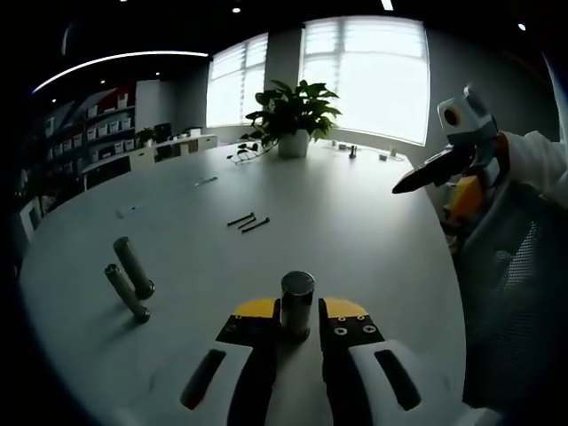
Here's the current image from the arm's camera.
* **the spot at (x=423, y=269) distance from the pin seen at (x=297, y=302) (mm):** 200
* **the spot at (x=220, y=133) distance from the spot at (x=190, y=282) (mm):** 4009
* **the spot at (x=431, y=192) distance from the spot at (x=374, y=122) (mm):** 1110
* **the spot at (x=263, y=319) distance from the spot at (x=334, y=194) (mm):** 360
* **closer one (the spot at (x=263, y=319), the spot at (x=374, y=122)):** spot at (x=263, y=319)
* **depth at the pin seen at (x=297, y=302) (mm):** 99
